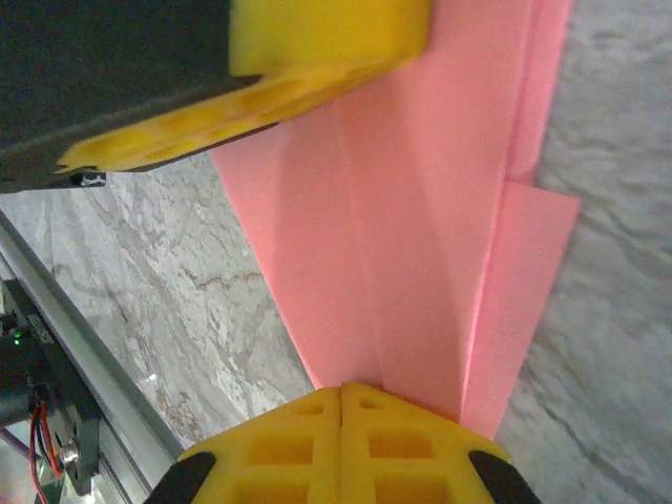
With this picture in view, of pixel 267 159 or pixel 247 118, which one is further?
pixel 267 159

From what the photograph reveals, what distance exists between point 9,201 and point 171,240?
0.284 meters

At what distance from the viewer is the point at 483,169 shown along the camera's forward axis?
68 millimetres

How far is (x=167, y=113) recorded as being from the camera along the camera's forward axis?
0.160 ft

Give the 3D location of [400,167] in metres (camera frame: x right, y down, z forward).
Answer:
(0.012, -0.016, 0.079)

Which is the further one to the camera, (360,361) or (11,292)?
(11,292)

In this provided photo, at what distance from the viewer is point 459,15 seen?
2.59 inches

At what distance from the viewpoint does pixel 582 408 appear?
63 millimetres

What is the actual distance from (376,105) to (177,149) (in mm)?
38

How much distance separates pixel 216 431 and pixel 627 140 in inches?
5.61

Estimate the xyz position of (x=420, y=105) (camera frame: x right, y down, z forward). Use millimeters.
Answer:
(15, -26, 73)

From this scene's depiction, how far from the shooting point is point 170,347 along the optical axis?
15.9 cm

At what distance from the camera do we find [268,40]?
0.047 m

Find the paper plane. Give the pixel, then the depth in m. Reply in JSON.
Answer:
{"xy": [420, 210], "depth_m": 0.077}

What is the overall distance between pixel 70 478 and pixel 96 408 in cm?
6.9

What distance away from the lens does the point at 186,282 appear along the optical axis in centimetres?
14.4

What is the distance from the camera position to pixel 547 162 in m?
0.062

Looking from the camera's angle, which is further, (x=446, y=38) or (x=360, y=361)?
(x=360, y=361)
